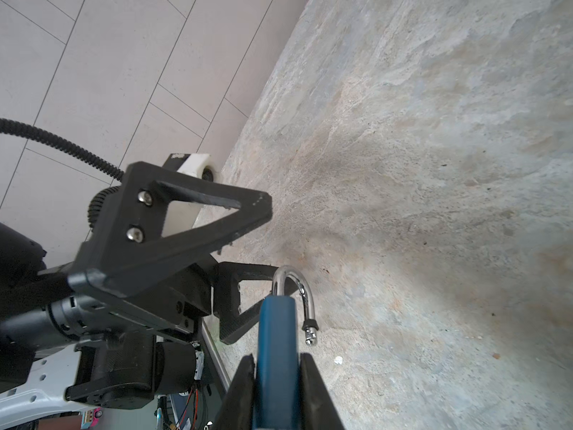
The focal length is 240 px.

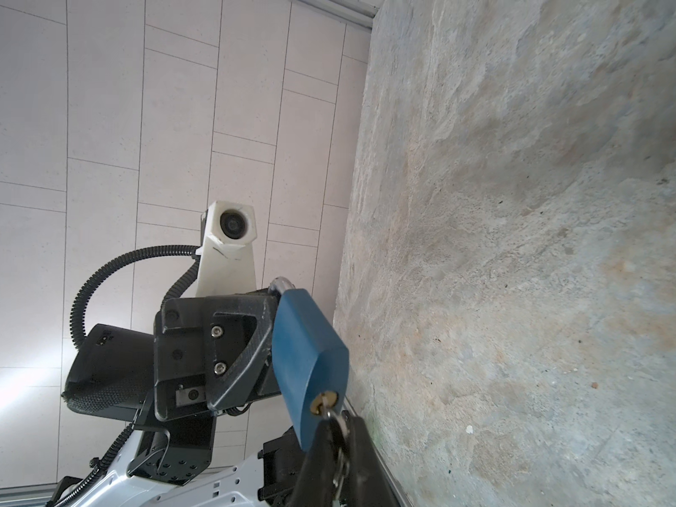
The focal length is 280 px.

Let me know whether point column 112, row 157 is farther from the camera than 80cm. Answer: Nope
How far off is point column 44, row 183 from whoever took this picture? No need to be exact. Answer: 54cm
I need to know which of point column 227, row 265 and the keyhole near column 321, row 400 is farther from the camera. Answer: Point column 227, row 265
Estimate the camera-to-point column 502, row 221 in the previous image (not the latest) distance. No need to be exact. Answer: 19cm
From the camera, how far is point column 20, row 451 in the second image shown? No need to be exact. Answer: 55cm
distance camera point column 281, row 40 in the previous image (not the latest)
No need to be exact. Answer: 58cm
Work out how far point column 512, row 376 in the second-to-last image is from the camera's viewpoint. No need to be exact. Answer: 16cm
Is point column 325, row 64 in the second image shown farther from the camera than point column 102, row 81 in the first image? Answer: Yep
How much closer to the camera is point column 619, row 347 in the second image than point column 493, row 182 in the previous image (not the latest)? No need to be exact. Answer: 4cm
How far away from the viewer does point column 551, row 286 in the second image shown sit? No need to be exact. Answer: 21cm
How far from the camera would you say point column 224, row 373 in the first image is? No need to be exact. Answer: 31cm
